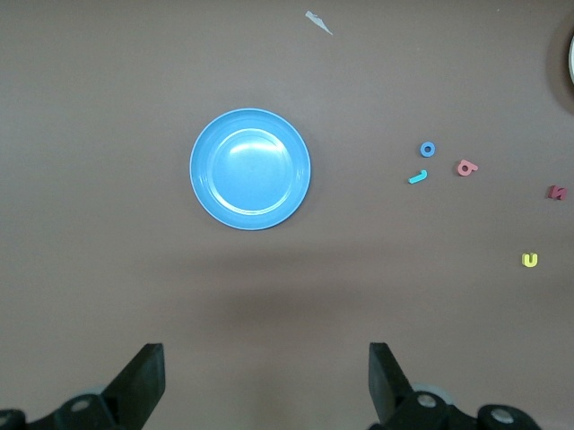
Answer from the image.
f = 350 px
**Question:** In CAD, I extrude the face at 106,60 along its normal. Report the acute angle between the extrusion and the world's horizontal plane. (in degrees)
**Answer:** 90°.

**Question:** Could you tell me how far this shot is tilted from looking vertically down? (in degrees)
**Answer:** 7°.

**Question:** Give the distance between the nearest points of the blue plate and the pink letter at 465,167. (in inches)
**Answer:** 10.0 inches.

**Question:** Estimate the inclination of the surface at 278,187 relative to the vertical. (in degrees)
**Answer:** 88°.

